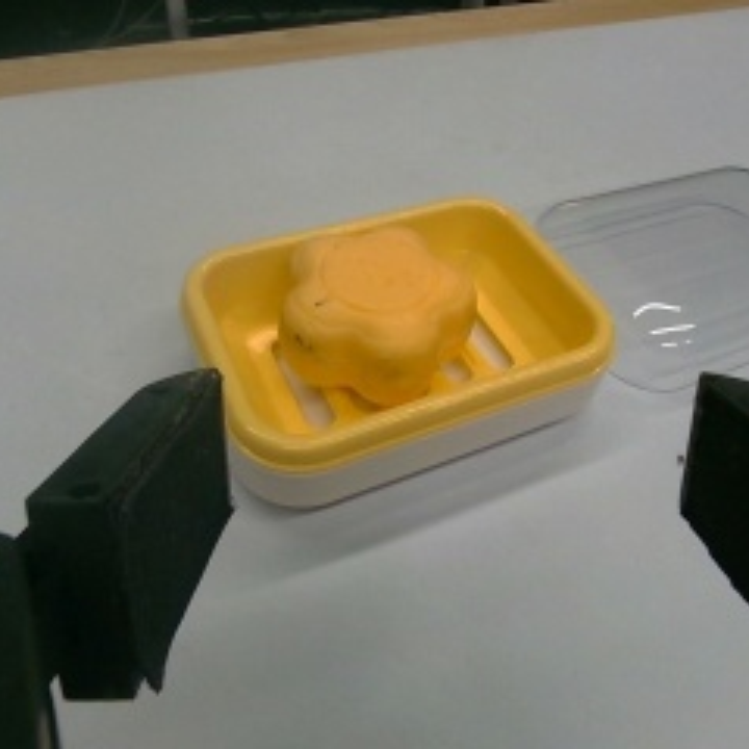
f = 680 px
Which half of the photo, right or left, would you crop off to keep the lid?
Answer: left
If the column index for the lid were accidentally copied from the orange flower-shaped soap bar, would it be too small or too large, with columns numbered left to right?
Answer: too small
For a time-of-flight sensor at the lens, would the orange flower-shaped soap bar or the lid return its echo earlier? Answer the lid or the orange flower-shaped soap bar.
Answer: the orange flower-shaped soap bar
